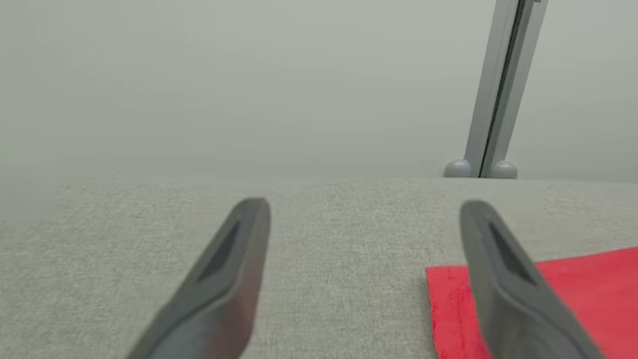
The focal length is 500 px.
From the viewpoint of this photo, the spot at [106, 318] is 9.8in away.
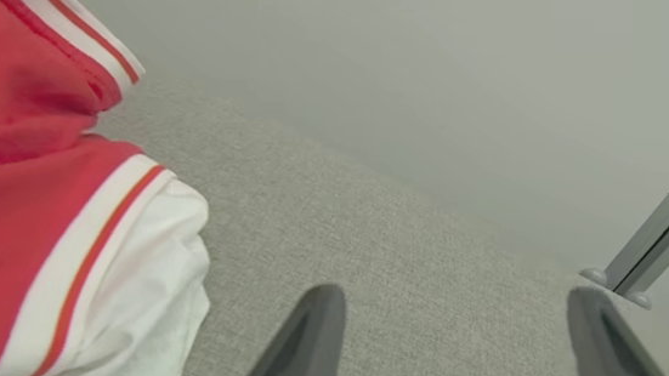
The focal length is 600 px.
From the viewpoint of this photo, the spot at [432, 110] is 27.6in away.
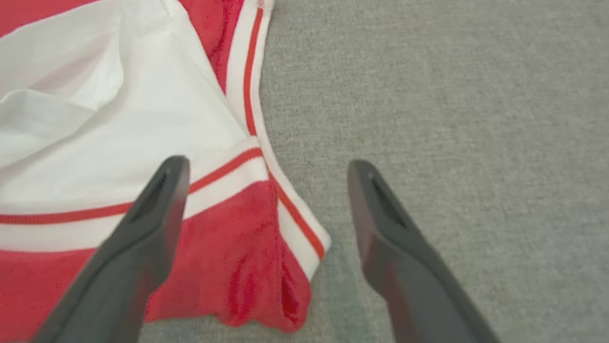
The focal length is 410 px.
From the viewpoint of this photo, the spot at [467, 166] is 6.5in away.
